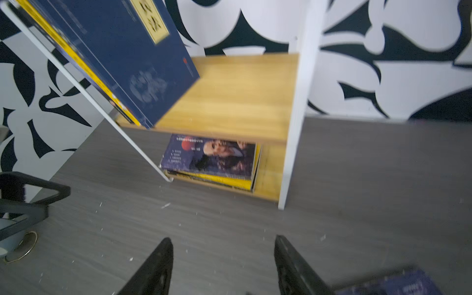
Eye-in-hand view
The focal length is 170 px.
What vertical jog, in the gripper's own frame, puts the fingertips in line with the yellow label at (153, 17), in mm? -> It's 138 mm up in the gripper's frame.
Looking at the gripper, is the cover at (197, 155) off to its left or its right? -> It's left for the cover at (197, 155).
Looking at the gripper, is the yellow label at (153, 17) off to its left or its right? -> It's left for the yellow label at (153, 17).
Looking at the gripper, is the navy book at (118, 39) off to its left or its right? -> It's left for the navy book at (118, 39).
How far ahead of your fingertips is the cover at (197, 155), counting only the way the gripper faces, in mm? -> Something like 259 mm.
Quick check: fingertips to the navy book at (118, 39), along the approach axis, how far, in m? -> Close to 0.173 m.
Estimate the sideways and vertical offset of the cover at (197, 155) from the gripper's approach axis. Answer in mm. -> Shift 69 mm left and 88 mm down.
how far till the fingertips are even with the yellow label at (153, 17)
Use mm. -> Approximately 218 mm.
